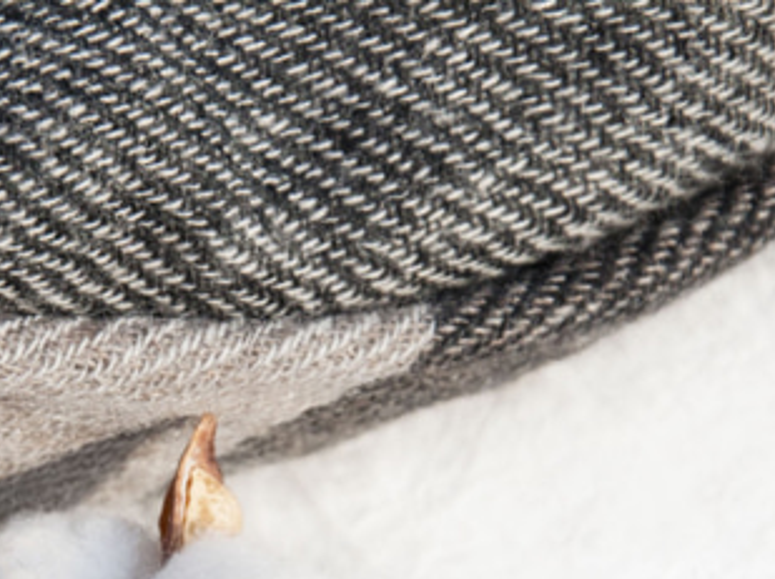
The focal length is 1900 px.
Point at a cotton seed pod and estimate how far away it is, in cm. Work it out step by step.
Location: (196, 495)
Opposite edges: (186, 545), (211, 414)
Apparent size = √((211 - 186)² + (545 - 414)²) = 133 px
True size ≈ 1.4 cm
Distance = focal length × true size / apparent size = 1900 × 1.4 / 133 = 20.0 cm
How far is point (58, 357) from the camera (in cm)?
20.8
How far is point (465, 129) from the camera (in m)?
0.210
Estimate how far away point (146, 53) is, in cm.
20.0
